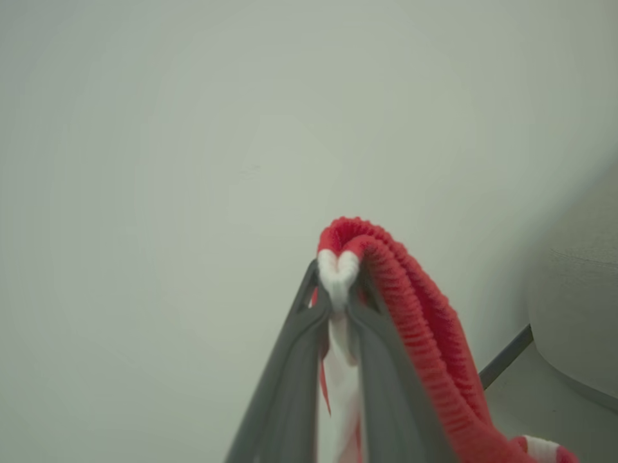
the depth at point (110, 445)?
A) 686mm
B) 361mm
B

What's the distance from my viewpoint to point (74, 150)?
A) 204mm
B) 480mm
C) 313mm
C

how much behind point (165, 268) is point (590, 436)
A) 731mm
B) 90mm
C) 363mm
D) 180mm
B

Depth of point (232, 56) from the viewer?
A) 348mm
B) 235mm
A

Report the depth value at point (568, 166).
A) 949mm
B) 615mm
B

